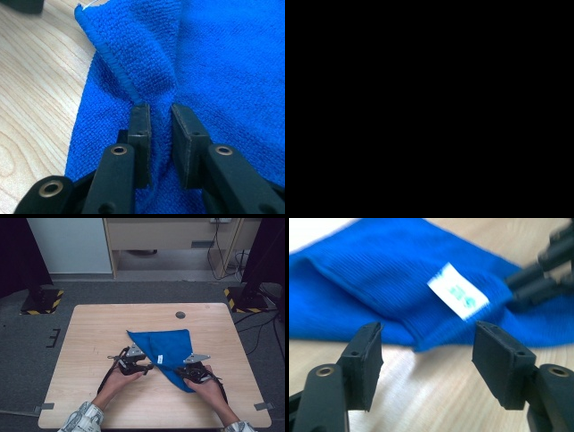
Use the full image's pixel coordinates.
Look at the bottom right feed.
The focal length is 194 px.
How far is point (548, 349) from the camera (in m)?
0.165
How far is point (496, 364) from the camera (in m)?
0.079
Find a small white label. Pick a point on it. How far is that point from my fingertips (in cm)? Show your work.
Where the fingertips would meet: at (424, 337), depth ~ 11.4 cm
Small white label: at (458, 290), depth ~ 16.1 cm
Forward = object depth - fingertip depth = 16.1 - 11.4 = 4.7 cm
Right of the fingertips ~ 3.3 cm
Down from the fingertips ~ -3.6 cm
Distance = sqrt(forward**2 + right**2 + down**2) = sqrt(4.7**2 + 3.3**2 + (-3.6)**2) = 6.8 cm
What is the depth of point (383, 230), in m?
0.242
